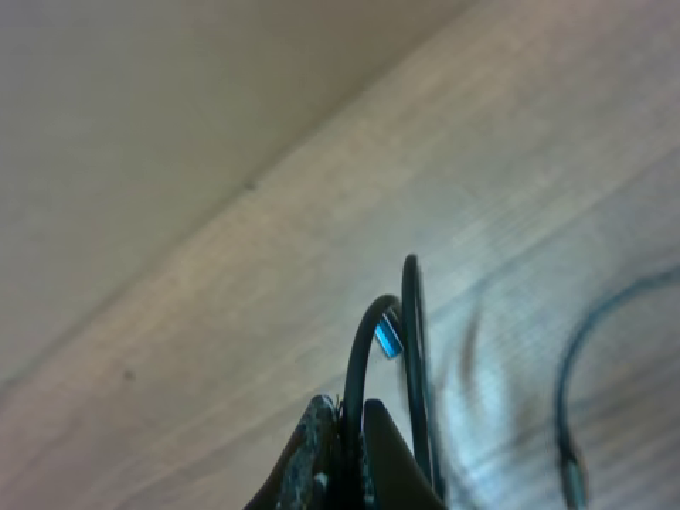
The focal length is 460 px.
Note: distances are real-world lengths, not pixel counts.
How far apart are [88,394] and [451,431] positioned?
307 mm

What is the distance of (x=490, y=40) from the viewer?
314 millimetres

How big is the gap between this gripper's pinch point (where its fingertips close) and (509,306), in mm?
203

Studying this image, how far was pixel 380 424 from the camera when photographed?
0.259 feet

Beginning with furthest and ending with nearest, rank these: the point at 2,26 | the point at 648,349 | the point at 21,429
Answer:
the point at 21,429
the point at 648,349
the point at 2,26

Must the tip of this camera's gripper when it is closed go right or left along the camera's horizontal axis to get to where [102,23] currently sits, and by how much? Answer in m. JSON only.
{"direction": "left", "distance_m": 0.118}

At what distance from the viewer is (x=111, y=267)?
371 mm

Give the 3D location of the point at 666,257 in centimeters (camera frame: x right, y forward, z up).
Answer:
(17.9, 24.3, -0.1)

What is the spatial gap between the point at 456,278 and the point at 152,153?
212 millimetres

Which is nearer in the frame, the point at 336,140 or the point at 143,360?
the point at 336,140

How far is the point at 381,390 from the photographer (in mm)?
294

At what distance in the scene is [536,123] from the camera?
289 mm

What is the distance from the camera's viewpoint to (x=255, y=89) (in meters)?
0.30

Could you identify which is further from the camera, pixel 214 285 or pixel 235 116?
pixel 214 285

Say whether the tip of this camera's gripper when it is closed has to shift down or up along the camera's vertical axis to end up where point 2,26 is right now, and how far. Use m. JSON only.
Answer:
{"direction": "up", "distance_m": 0.135}

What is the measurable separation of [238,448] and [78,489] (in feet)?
0.52

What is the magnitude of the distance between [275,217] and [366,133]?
93mm

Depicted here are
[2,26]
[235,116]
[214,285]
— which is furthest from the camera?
[214,285]

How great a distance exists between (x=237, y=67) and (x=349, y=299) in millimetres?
164

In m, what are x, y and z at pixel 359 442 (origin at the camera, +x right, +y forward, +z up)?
(0.003, 0.075, -0.031)

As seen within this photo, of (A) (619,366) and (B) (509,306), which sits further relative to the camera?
(B) (509,306)

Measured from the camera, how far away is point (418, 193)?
312 mm

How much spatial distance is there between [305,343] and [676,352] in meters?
0.22

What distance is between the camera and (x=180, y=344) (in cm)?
36.8

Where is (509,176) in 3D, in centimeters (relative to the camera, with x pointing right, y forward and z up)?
(10.8, 28.9, 5.0)

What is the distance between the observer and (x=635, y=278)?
9.75 inches

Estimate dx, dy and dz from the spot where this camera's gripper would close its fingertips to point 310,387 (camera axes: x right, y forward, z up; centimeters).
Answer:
(-2.3, 22.0, -5.6)
